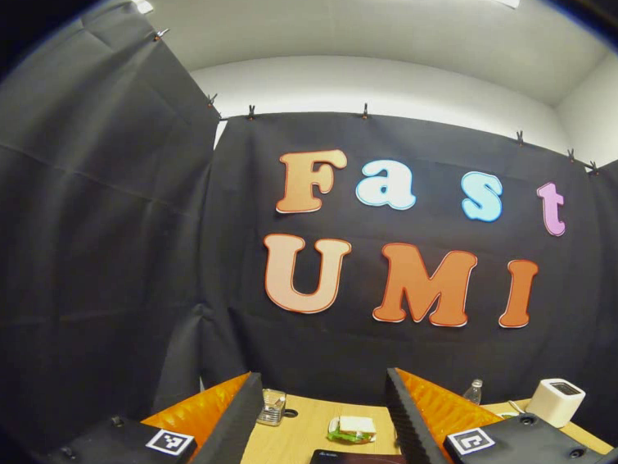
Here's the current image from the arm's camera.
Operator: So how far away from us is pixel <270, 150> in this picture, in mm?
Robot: 1080 mm
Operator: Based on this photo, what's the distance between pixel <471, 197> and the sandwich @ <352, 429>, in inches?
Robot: 39.0 in
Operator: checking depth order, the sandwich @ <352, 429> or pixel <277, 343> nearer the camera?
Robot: The sandwich @ <352, 429>
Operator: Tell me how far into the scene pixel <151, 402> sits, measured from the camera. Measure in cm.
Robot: 57.9 cm
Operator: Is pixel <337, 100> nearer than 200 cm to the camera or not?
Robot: Yep
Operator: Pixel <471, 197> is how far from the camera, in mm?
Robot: 857 mm
